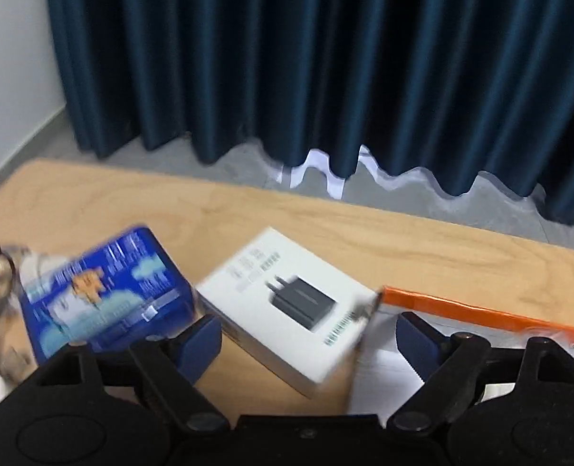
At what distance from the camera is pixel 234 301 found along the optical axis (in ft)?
0.458

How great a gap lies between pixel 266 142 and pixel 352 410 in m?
0.750

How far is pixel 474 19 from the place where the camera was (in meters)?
0.538

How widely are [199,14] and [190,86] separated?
0.177 metres

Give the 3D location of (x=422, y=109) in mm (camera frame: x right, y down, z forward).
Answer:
(294, -271, 701)

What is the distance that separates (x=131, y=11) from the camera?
55.1cm

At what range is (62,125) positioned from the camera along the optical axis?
2.890 feet

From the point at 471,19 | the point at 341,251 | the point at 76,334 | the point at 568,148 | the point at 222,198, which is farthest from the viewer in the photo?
the point at 568,148

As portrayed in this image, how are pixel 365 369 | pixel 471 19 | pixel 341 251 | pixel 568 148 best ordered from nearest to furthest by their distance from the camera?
pixel 365 369, pixel 341 251, pixel 471 19, pixel 568 148

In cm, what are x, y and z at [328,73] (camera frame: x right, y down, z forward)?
(8.1, -32.5, 66.5)

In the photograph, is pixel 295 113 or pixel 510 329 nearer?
pixel 510 329

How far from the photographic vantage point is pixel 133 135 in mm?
823

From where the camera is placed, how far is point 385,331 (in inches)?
5.47

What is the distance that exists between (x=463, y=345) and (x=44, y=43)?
1.086 m

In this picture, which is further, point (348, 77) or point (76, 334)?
point (348, 77)

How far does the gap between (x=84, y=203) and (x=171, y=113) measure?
0.631 metres

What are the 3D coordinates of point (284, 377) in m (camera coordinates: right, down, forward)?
(-0.002, 0.060, 0.139)

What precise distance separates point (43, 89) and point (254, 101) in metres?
0.625

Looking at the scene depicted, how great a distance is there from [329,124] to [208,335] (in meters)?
0.709

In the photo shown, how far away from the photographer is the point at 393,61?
64.1 centimetres

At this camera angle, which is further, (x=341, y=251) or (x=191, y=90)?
(x=191, y=90)

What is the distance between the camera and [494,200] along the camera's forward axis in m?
0.817

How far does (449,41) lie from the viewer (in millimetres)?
579
